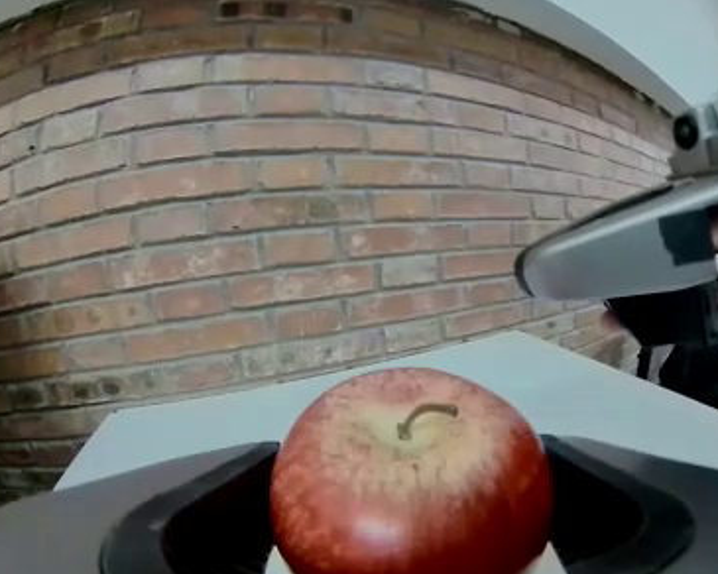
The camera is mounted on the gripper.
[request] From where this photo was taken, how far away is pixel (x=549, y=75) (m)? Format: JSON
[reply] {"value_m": 0.54}
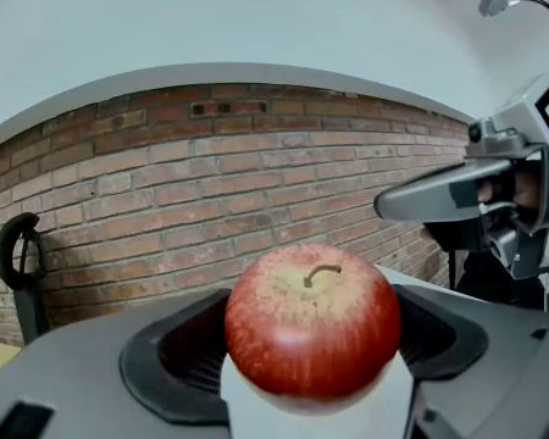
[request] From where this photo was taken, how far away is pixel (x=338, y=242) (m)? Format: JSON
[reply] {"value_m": 0.61}
